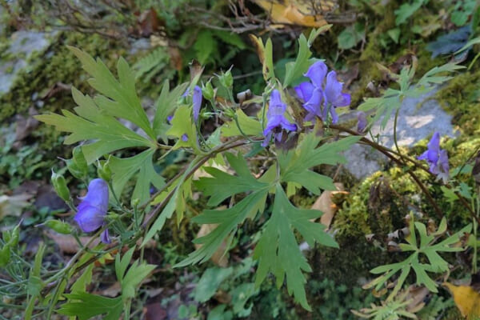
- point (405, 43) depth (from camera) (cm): 84.9
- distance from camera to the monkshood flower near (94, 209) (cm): 37.8
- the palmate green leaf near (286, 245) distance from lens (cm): 39.2
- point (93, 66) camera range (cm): 41.7
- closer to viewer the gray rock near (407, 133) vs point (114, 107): point (114, 107)
